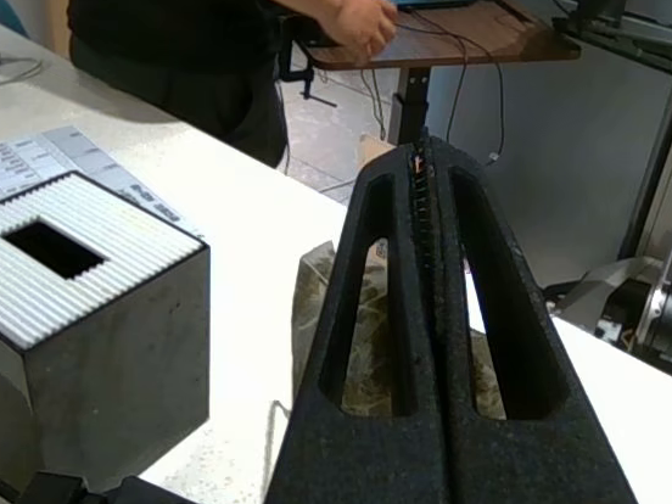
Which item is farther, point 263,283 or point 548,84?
point 548,84

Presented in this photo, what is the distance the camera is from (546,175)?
1.81 metres

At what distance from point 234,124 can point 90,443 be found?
0.72m

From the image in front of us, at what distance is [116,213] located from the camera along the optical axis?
0.52 metres

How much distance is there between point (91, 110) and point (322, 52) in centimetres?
44.4

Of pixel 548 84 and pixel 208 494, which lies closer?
pixel 208 494

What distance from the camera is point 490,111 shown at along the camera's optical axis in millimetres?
1834

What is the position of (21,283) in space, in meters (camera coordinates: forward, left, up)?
(0.457, 0.181, -0.017)

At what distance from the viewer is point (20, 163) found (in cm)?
86.7

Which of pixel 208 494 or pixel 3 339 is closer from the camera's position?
pixel 3 339

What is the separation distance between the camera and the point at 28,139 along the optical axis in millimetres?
917

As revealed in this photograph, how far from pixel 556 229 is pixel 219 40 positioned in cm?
108.6

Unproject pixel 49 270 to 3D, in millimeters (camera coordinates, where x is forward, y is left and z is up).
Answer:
(466, 169, -10)

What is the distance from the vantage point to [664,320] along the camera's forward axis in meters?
1.31

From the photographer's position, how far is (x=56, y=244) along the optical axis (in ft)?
1.67

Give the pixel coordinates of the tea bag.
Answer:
(365,343)

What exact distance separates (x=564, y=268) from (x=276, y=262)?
129.8 centimetres

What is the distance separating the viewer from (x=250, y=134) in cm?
115.6
